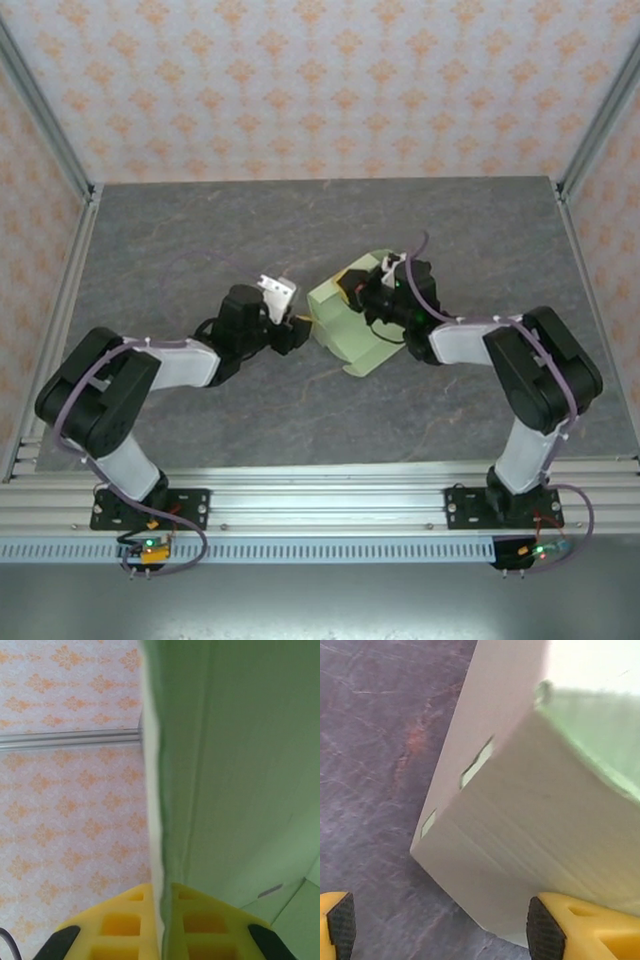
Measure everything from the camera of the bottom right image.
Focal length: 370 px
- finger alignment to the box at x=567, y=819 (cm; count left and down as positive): (-2.5, -3.1)
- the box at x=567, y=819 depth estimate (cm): 7.4
